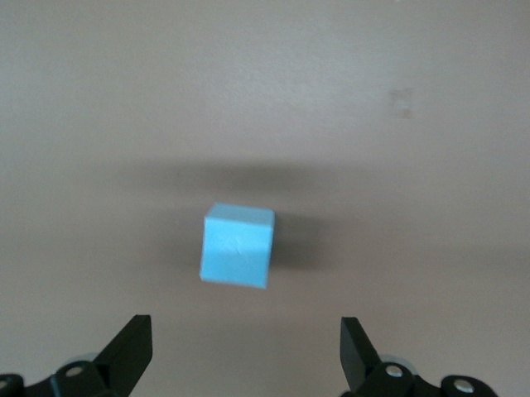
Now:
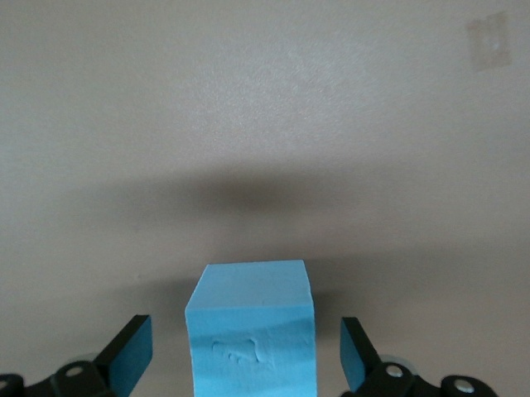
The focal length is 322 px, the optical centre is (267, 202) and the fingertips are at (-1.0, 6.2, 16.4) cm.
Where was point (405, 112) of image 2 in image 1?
[350, 135]
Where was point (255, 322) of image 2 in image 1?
[239, 231]
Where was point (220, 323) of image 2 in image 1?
[224, 226]
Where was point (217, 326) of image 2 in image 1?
[222, 227]
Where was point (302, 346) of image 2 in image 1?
[262, 249]
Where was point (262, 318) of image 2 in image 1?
[244, 230]
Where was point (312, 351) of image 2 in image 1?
[267, 253]
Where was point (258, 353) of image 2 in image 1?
[239, 249]
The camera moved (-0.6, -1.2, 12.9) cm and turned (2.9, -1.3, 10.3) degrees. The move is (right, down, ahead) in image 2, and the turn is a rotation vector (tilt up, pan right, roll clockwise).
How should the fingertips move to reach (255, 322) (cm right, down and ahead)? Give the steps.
Same point in image 1: (239, 231)
Lens distortion: small
With the camera's turn undone = (239, 231) rotated by (-2.9, 1.3, -10.3) degrees = (253, 251)
Shift in y = 251 - 322 = -71 px
Pixels from centre = 251 - 202 = 49 px
Depth = (focal length * move down - pixels from centre * move ahead) / shift = (322 * (-1.2) - 49 * 12.9) / (-71) = (-386.4 - 632.1) / (-71) = -1018.5 / (-71) = 14.3 cm
Right of the camera = (x - centre x) * depth / focal length = (255 - 267) * 14.3 / 322 = -0.5 cm
Down from the camera = (y - centre y) * depth / focal length = (322 - 202) * 14.3 / 322 = 5.3 cm
Offset = (right, down, depth) - fingertips = (-0.5, 5.3, 14.3) - (-1.0, 6.2, 16.4) = (0.5, -0.9, -2.1) cm
Between the fingers? yes
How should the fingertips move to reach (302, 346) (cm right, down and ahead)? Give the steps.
Same point in image 1: (262, 249)
Lens distortion: small
With the camera's turn undone = (262, 249) rotated by (-2.9, 1.3, -10.3) degrees = (279, 265)
Shift in y = 265 - 346 = -81 px
Pixels from centre = 265 - 202 = 63 px
Depth = (focal length * move down - pixels from centre * move ahead) / shift = (322 * (-1.2) - 63 * 12.9) / (-81) = (-386.4 - 812.7) / (-81) = -1199.1 / (-81) = 14.8 cm
Right of the camera = (x - centre x) * depth / focal length = (302 - 267) * 14.8 / 322 = 1.6 cm
Down from the camera = (y - centre y) * depth / focal length = (346 - 202) * 14.8 / 322 = 6.6 cm
Offset = (right, down, depth) - fingertips = (1.6, 6.6, 14.8) - (-1.0, 6.2, 16.4) = (2.6, 0.4, -1.6) cm
Between the fingers? maybe
